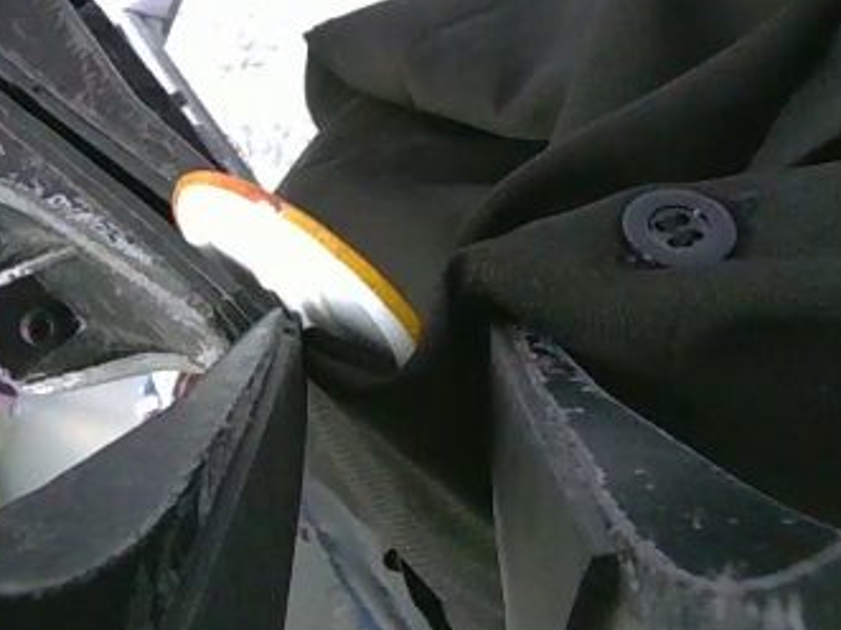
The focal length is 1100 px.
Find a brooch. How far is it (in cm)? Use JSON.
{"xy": [301, 262], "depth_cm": 13.6}
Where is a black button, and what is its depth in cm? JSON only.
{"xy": [679, 227], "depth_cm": 13.5}
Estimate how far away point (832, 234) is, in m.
0.135
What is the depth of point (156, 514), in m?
0.077
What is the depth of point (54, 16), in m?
0.181
